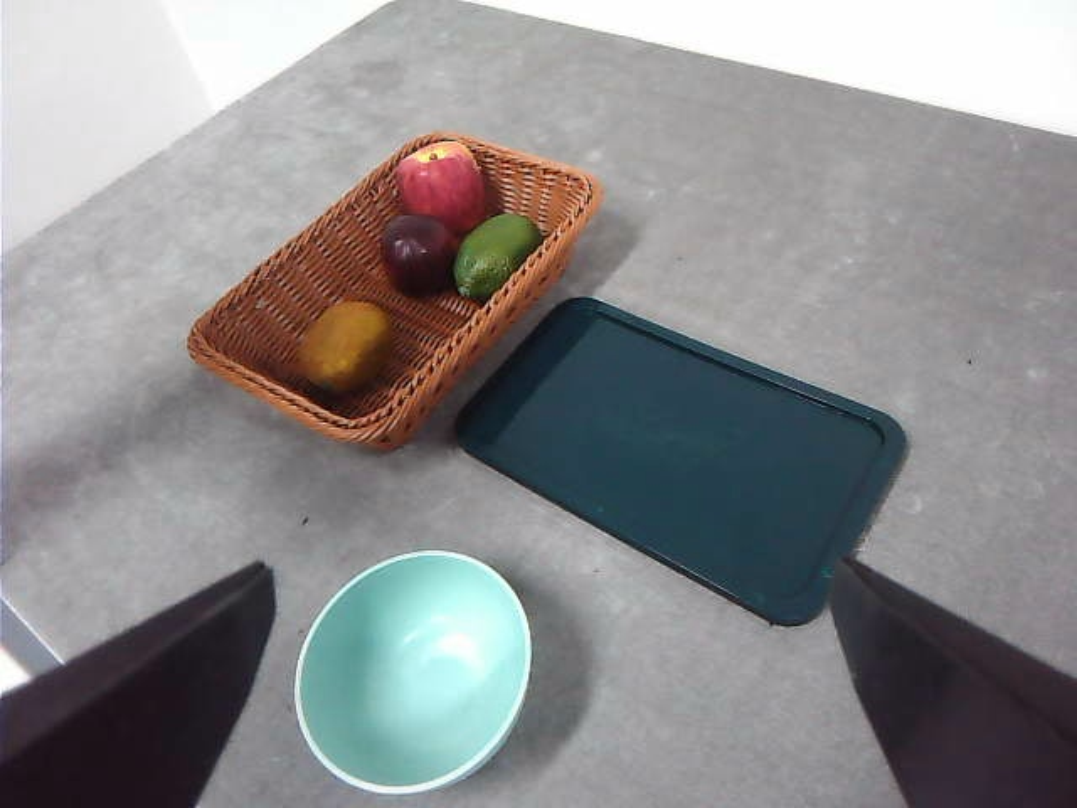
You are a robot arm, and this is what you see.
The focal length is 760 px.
Question: the depth at the bowl located at (414,669)? Measure in mm. Answer in JSON.
Answer: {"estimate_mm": 427}

Question: How much is the width of the dark purple fruit located at (418,249)? Measure in mm. Answer in JSON.
Answer: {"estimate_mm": 52}

Question: How broad is the yellowish fruit located at (345,345)? Measure in mm. Answer in JSON.
Answer: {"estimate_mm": 58}

Question: Estimate depth: the yellowish fruit located at (345,345). Measure in mm. Answer in JSON.
Answer: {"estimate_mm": 529}

Question: How do the plate located at (684,448) and the wicker basket located at (271,305) compare, which is closer to the camera? Answer in JSON.
Answer: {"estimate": "plate"}

